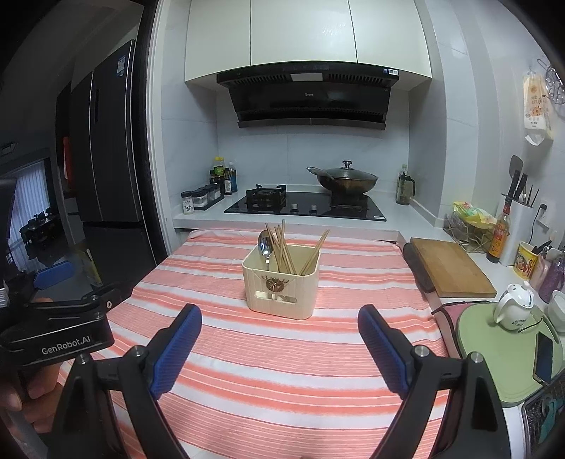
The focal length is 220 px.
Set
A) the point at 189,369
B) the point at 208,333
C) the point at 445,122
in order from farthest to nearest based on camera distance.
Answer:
1. the point at 445,122
2. the point at 208,333
3. the point at 189,369

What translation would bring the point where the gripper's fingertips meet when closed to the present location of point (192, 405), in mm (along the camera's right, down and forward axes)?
(-149, 239, 144)

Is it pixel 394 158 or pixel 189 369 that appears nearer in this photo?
pixel 189 369

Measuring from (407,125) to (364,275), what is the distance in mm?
1076

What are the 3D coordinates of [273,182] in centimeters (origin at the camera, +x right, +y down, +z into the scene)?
(-3.6, -40.5, 139.0)

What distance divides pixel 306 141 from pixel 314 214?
590 millimetres

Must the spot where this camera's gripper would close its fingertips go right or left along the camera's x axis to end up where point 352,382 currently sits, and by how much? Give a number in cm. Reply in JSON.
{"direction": "right", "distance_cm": 13.0}

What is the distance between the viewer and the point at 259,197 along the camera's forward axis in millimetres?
1098

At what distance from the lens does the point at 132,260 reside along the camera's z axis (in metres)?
1.095

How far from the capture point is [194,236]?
0.891 metres

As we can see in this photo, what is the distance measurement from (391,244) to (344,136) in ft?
2.506

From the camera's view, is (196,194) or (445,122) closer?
(445,122)

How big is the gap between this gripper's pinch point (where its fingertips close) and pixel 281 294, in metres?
0.329

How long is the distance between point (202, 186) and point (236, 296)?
2.890 feet

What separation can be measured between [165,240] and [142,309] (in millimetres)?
545

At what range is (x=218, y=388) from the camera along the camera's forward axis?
1.022ft

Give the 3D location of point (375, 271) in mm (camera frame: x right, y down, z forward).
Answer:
(299, 85, 620)

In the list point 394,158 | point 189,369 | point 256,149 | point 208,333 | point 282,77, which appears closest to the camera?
point 189,369

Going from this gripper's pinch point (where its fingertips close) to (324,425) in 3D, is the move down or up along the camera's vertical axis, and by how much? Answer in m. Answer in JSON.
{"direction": "down", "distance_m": 0.248}

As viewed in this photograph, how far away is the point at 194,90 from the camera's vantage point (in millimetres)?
938

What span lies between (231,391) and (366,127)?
1393mm

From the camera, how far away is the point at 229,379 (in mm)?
332

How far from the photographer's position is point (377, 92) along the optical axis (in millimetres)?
837

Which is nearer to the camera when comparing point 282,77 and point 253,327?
point 253,327

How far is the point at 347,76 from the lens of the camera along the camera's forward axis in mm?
767

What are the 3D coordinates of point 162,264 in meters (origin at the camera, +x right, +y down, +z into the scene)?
(-0.412, 0.074, 0.691)

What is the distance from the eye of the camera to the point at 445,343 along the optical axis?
1.079 ft
